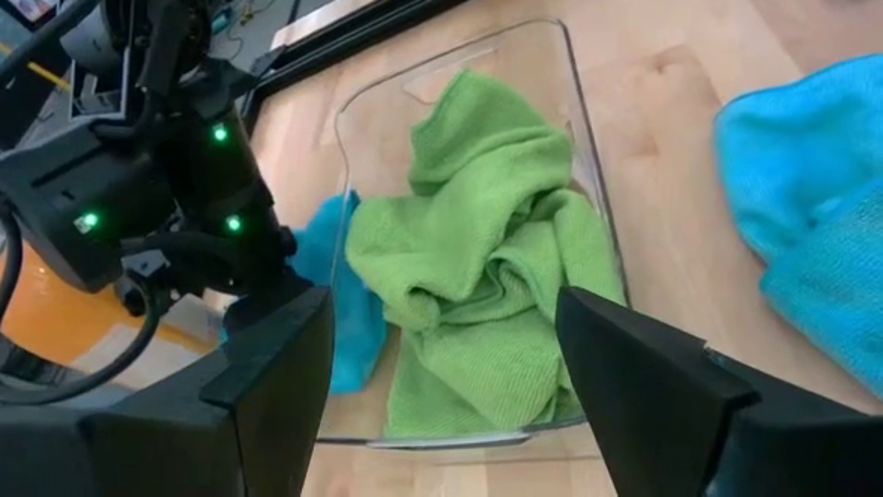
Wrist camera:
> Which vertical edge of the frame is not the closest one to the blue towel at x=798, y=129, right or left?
left
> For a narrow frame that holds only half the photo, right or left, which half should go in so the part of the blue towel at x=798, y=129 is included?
right
